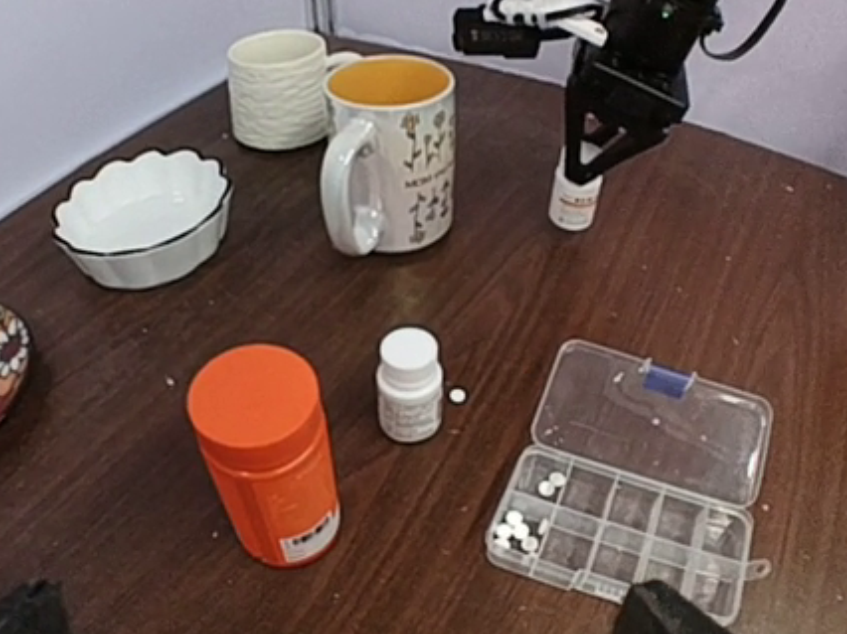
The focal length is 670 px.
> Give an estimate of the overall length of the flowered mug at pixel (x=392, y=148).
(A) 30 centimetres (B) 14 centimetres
B
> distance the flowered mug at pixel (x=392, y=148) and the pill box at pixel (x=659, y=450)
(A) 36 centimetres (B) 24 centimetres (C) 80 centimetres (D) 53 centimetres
B
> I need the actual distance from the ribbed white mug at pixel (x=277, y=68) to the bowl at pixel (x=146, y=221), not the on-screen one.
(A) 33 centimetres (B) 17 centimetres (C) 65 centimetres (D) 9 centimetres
B
